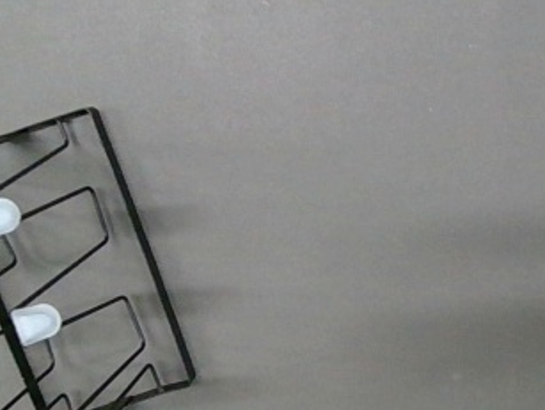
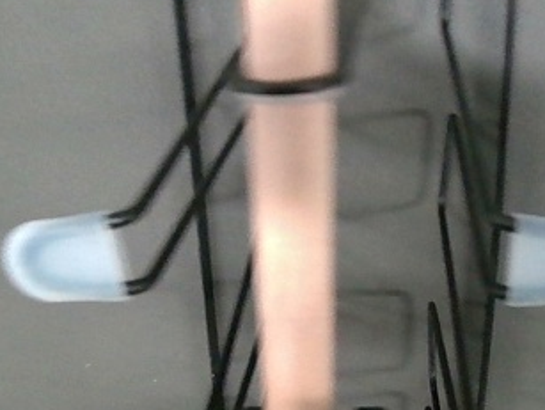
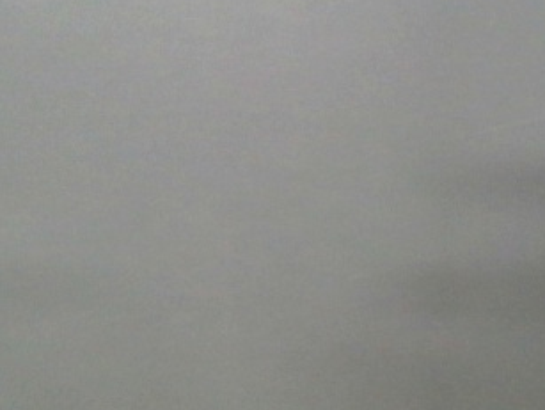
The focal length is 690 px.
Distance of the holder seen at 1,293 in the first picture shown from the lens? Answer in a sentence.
The holder seen at 1,293 in the first picture shown sits 22.5 inches from the camera.
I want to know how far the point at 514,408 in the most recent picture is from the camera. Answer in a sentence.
The depth at the point at 514,408 in the most recent picture is 22.9 inches.
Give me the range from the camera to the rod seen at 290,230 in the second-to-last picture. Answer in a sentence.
The camera sees the rod seen at 290,230 in the second-to-last picture at a depth of 5.0 inches.
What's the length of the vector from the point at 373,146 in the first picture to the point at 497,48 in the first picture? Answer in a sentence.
The distance separating the point at 373,146 in the first picture and the point at 497,48 in the first picture is roughly 4.4 inches.
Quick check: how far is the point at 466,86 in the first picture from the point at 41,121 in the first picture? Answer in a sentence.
The actual distance between the point at 466,86 in the first picture and the point at 41,121 in the first picture is close to 12.4 inches.
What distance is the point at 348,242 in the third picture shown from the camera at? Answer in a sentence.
Measured from the camera, the point at 348,242 in the third picture shown is 22.2 inches away.
